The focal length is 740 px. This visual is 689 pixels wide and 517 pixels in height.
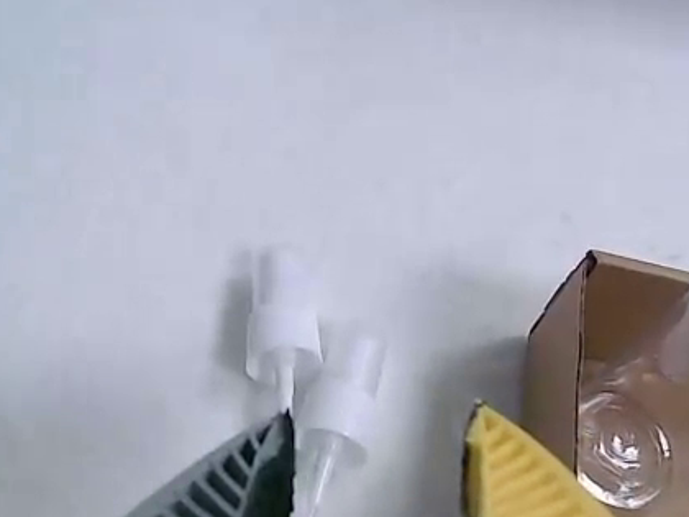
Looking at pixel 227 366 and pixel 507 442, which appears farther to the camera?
pixel 227 366

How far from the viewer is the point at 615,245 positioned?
28.3 centimetres

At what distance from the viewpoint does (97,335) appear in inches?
9.03

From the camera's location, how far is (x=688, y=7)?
0.350m

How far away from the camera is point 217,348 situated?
0.768 ft

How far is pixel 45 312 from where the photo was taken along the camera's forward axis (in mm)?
230

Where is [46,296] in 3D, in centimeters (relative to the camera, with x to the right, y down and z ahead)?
(-9.3, 1.2, 23.2)

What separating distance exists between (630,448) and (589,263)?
0.196ft

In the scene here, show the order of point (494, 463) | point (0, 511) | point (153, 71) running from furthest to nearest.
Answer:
point (153, 71) > point (0, 511) > point (494, 463)

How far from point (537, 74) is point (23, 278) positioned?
219mm

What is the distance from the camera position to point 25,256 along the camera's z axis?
0.237 meters

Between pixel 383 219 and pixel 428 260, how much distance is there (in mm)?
22

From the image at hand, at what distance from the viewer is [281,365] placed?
0.730 ft

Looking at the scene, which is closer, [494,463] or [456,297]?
[494,463]

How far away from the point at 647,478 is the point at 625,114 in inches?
6.27

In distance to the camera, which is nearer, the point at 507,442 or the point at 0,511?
the point at 507,442

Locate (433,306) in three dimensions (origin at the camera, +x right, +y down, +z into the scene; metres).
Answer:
(0.031, 0.016, 0.257)

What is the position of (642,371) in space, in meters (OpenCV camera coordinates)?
(0.082, 0.031, 0.206)

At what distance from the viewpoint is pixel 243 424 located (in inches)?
8.79

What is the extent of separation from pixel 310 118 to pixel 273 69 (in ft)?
0.089

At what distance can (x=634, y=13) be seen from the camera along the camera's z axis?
344 millimetres

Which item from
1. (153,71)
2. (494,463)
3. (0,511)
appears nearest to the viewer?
(494,463)

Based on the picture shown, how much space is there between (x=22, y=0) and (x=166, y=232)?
0.116 m
